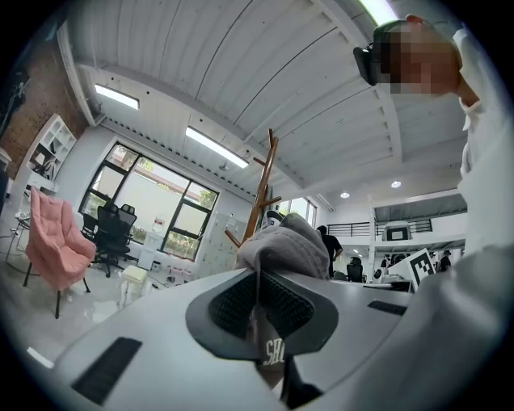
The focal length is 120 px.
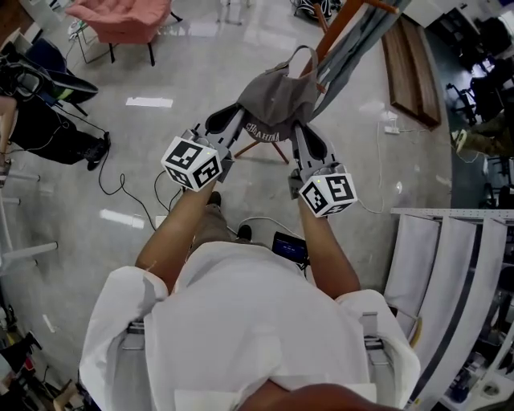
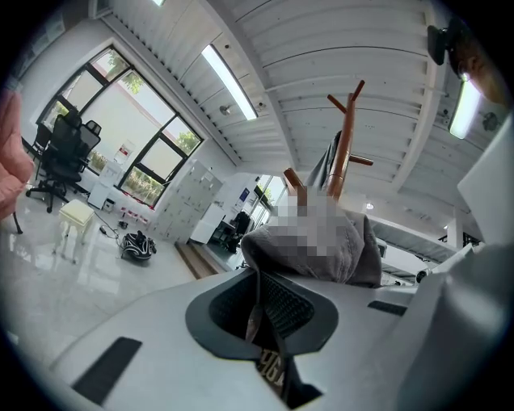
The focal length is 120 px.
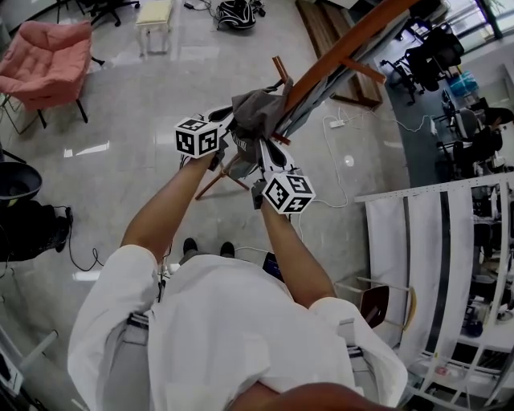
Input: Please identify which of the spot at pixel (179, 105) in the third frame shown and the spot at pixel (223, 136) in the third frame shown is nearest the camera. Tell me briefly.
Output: The spot at pixel (179, 105) in the third frame shown.
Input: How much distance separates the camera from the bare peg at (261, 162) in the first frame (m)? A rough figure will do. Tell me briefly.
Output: Maybe 0.6 m.
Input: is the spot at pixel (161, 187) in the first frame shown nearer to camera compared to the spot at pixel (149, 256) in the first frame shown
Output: No
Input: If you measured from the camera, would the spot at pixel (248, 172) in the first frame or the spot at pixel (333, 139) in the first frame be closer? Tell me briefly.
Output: The spot at pixel (333, 139) in the first frame is nearer.
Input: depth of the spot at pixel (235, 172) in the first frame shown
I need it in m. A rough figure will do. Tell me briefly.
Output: 3.2 m from the camera.
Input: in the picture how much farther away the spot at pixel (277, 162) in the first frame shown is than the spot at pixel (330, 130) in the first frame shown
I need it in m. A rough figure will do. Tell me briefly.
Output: 0.8 m.
